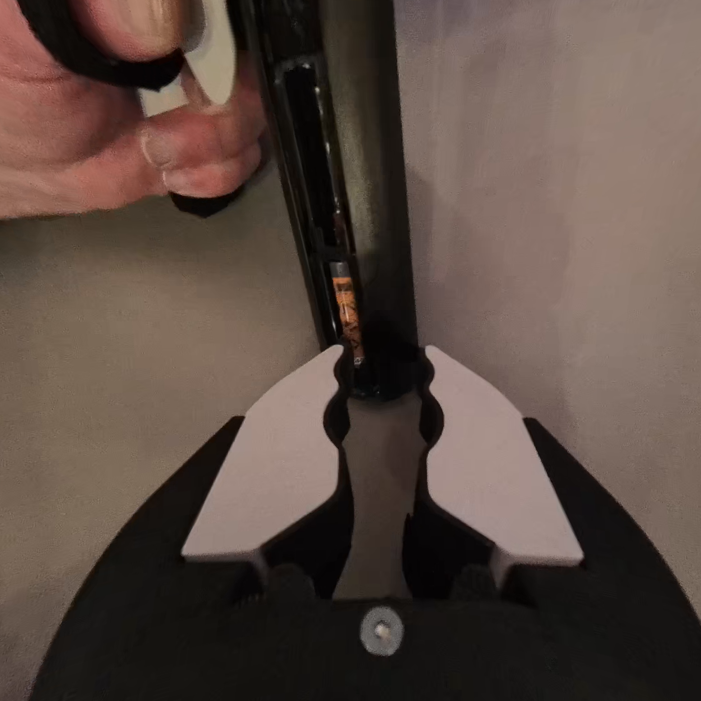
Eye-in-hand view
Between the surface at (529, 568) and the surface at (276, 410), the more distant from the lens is the surface at (276, 410).
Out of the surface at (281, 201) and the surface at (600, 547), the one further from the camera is the surface at (281, 201).
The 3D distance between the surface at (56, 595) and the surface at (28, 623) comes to 23 millimetres.
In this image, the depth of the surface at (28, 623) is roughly 198 millimetres.
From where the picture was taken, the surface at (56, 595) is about 195 millimetres away.
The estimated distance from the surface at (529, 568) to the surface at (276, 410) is 67 millimetres.
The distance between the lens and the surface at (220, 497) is 72 millimetres.
